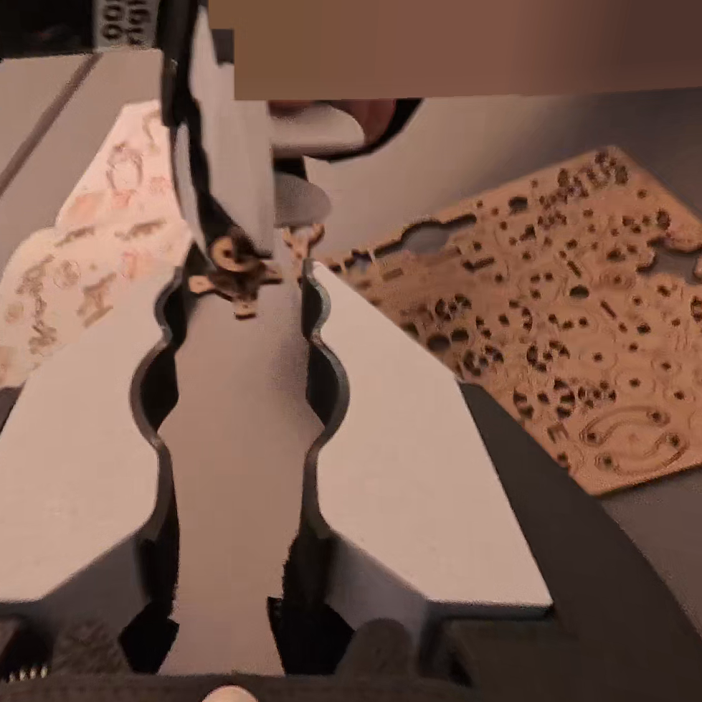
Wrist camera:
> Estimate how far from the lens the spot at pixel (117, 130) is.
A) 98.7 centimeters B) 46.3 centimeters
B
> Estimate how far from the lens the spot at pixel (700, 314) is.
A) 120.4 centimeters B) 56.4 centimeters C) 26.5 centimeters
C
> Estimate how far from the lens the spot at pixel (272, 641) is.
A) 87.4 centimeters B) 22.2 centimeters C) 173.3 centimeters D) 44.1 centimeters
B
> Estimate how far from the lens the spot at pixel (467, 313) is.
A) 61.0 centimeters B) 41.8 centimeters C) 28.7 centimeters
C
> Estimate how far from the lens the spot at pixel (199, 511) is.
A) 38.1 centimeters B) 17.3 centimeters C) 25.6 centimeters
C
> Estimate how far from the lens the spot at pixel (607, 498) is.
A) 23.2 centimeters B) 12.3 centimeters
A
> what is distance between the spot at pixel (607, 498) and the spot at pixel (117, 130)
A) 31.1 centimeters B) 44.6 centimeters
B
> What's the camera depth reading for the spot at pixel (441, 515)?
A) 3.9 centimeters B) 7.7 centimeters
B
